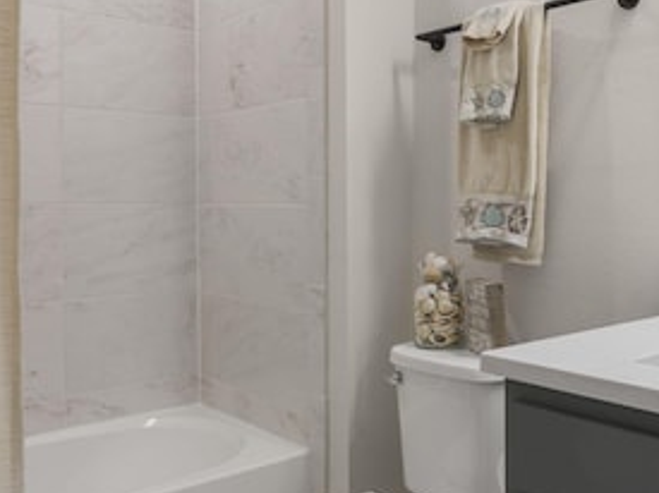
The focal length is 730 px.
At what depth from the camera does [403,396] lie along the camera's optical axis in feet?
5.68

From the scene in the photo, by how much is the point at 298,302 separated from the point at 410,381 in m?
0.54

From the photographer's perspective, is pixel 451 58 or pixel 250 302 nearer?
pixel 451 58

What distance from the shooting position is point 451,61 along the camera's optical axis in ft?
6.21

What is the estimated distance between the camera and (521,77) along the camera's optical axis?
1.57 metres

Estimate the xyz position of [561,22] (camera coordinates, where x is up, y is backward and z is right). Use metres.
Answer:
(0.51, -1.58, 0.53)

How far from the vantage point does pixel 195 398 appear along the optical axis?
270 centimetres

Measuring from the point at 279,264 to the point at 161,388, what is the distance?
70 centimetres

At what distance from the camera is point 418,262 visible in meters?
2.05

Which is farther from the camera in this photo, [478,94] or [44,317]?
[44,317]

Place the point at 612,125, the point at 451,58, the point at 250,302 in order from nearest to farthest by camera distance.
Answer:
the point at 612,125 → the point at 451,58 → the point at 250,302

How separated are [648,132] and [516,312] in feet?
1.81

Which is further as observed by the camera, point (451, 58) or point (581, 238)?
point (451, 58)

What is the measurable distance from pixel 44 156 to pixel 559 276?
1.60 metres

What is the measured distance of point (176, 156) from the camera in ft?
8.66

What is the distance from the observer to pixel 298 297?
215 cm

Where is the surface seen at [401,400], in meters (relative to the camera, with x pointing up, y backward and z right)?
(-0.36, -1.75, 0.18)

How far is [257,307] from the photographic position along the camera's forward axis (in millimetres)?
2352

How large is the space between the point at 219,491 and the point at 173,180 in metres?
1.10

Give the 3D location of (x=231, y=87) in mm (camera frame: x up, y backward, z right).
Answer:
(527, -2466, -305)

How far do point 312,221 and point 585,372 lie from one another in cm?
121

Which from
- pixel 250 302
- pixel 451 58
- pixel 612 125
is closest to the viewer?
pixel 612 125

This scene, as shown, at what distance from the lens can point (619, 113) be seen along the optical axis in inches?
58.1
